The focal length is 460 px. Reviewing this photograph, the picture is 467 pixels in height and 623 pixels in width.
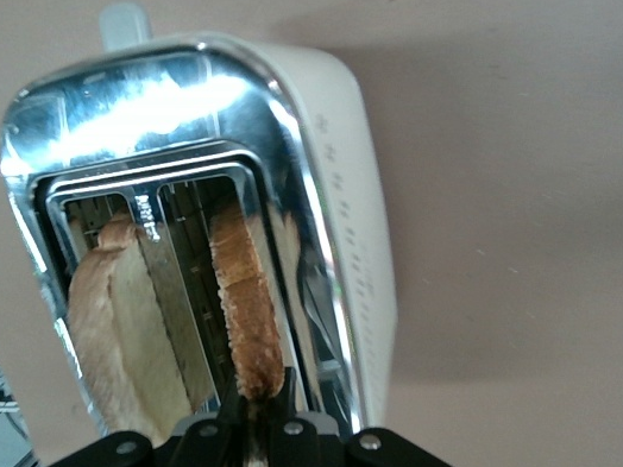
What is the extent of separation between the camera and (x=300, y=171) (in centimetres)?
17.5

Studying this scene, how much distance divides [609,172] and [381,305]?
0.185 metres

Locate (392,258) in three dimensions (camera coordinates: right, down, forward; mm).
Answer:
(65, 20, 371)

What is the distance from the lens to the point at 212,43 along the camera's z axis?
6.62 inches

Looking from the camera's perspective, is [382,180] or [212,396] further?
[382,180]

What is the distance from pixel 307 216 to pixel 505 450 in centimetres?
35.0

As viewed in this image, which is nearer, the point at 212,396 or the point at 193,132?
the point at 193,132

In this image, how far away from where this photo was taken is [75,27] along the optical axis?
0.363 metres

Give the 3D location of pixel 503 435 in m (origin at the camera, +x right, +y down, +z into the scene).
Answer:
(0.166, 0.175, 0.408)

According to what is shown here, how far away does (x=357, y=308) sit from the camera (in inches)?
8.33

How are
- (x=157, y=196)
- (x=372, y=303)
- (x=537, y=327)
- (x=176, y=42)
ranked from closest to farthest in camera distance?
(x=176, y=42)
(x=157, y=196)
(x=372, y=303)
(x=537, y=327)

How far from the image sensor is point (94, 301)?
0.554 feet

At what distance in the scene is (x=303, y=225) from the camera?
181 millimetres

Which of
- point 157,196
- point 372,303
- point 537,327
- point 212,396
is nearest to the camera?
point 157,196

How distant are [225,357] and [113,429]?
0.200 feet

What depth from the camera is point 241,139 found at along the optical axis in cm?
17.2

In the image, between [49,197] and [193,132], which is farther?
[49,197]

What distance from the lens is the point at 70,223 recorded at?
8.11 inches

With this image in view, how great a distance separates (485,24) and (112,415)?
12.20 inches

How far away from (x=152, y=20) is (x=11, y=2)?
13.2 centimetres

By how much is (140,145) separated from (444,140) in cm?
22.5

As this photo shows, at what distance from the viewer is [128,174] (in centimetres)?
18.8

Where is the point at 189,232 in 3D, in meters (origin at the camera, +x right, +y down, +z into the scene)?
(-0.055, -0.001, 0.206)
